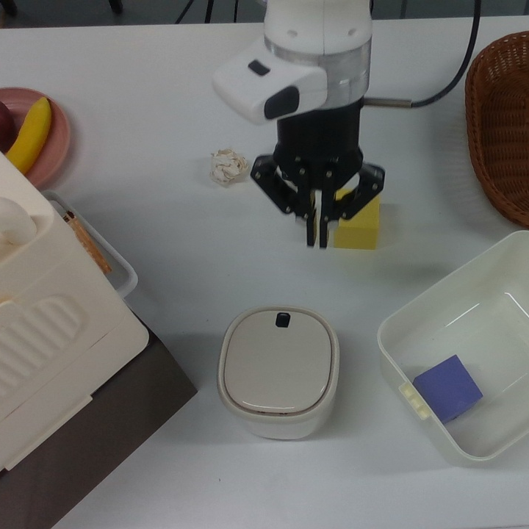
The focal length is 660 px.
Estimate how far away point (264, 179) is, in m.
0.626
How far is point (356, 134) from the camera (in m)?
0.582
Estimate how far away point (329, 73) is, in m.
0.510
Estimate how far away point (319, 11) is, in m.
0.478
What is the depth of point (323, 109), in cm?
55.8
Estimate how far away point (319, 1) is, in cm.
47.1
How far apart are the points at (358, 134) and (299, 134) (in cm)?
5.8
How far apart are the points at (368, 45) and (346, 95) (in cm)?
4.2
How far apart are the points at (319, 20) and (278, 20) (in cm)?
3.4
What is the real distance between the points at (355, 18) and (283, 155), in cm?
15.5
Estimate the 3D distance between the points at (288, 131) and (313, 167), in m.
0.055
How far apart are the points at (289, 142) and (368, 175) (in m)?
0.087
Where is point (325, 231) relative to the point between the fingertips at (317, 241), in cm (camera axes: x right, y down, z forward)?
0.9, -0.9, -2.5
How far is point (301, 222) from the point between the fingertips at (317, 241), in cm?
3.3
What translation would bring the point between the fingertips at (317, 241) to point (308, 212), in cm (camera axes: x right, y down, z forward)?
-0.7, -2.7, -4.1
